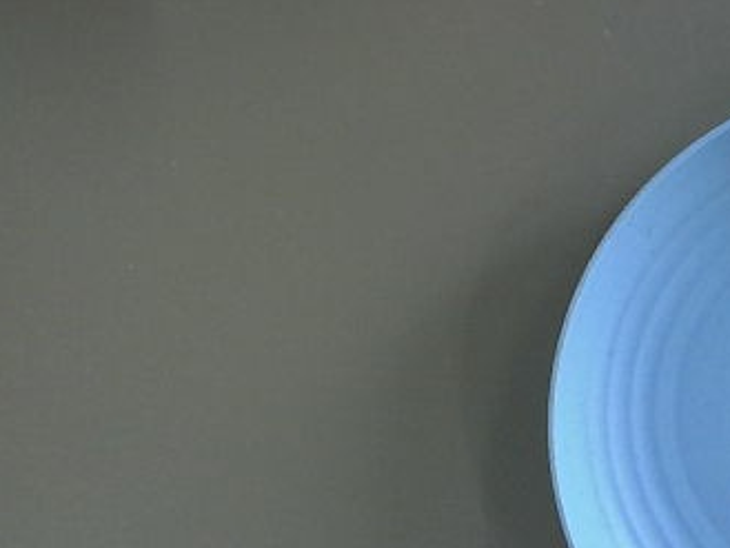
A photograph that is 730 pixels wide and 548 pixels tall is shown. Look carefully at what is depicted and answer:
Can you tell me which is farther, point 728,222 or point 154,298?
point 154,298

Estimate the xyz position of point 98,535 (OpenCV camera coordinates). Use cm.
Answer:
(-9.2, 9.1, 37.6)

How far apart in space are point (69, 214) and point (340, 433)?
0.401 ft

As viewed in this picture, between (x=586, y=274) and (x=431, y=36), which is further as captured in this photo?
(x=431, y=36)

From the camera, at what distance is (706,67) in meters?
0.344

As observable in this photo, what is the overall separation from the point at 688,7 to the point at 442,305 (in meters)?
0.134

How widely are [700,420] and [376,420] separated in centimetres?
11.1

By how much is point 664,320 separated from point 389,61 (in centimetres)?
13.0

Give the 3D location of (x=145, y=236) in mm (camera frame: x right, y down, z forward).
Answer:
(-77, -14, 368)

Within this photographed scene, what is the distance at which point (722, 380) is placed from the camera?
347 mm

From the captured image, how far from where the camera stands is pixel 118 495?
1.228ft

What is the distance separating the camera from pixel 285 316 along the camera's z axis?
1.196 feet

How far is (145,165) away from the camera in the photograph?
0.367 meters

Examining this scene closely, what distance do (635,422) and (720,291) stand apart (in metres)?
0.053

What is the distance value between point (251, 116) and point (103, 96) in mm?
53

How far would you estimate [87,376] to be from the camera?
0.373 m

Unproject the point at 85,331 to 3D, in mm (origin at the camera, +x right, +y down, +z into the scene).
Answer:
(-97, 20, 372)

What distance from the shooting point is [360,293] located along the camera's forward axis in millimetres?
361

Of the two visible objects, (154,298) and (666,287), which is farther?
(154,298)

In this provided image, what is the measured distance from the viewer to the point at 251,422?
368 millimetres

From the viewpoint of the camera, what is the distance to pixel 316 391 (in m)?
0.365
